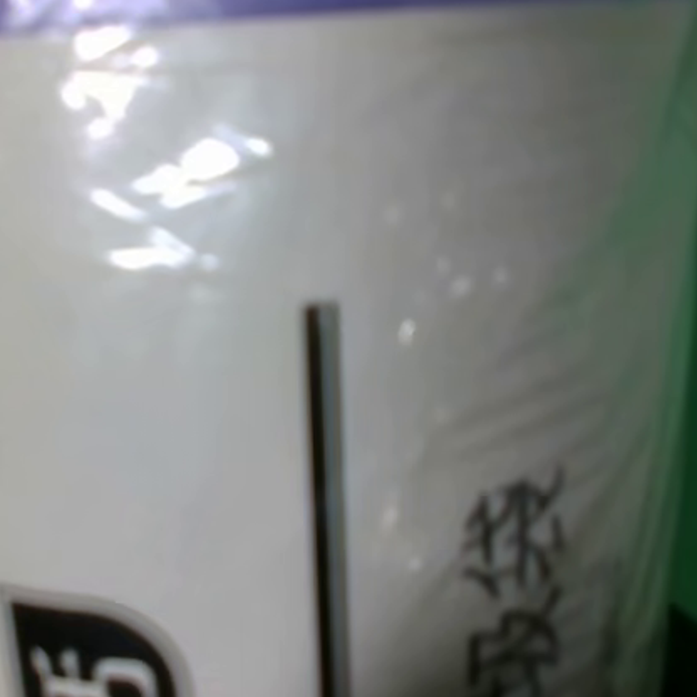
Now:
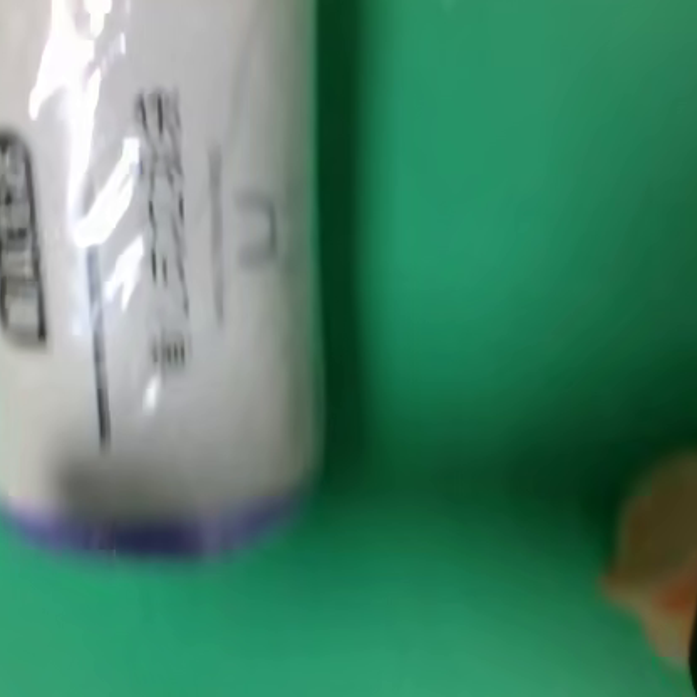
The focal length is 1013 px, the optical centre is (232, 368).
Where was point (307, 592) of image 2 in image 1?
out of view
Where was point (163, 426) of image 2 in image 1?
out of view
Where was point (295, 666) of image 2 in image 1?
out of view
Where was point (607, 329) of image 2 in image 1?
out of view
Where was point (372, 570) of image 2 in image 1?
out of view
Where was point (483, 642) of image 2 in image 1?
out of view
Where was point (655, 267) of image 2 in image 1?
out of view
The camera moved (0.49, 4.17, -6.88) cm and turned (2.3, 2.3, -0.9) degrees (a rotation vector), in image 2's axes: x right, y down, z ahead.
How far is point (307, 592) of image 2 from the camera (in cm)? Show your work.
Match in image 1: out of view, so can't triangulate
Depth ≈ 24.5 cm
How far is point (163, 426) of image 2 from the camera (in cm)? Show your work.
Match in image 1: out of view, so can't triangulate
Depth ≈ 16.9 cm
